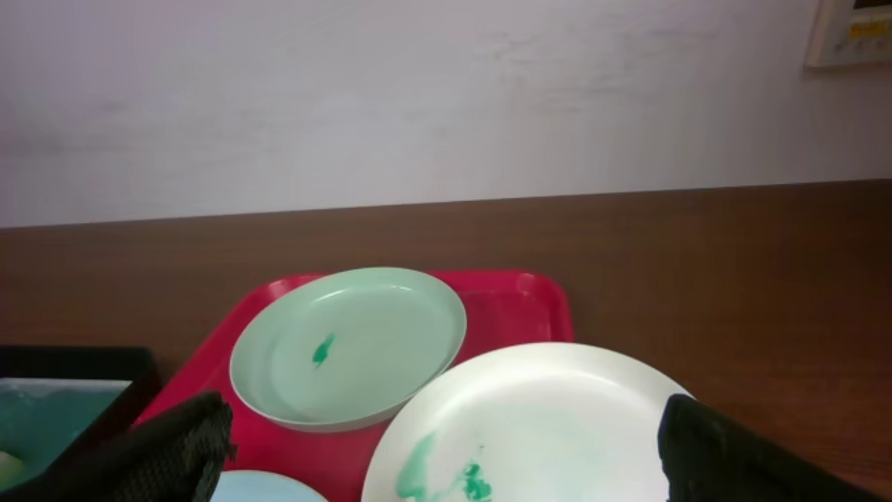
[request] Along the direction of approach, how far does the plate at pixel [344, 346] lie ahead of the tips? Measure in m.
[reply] 0.24 m.
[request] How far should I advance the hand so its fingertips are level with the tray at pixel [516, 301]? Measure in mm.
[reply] 283 mm.
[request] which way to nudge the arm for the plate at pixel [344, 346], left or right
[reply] Left.
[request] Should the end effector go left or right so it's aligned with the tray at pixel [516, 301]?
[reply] Right.
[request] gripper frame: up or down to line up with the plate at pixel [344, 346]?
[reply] Down.
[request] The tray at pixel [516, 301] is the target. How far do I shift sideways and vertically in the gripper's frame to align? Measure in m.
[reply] Right 0.07 m; down 0.14 m.
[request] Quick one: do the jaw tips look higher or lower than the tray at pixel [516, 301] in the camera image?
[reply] Lower.
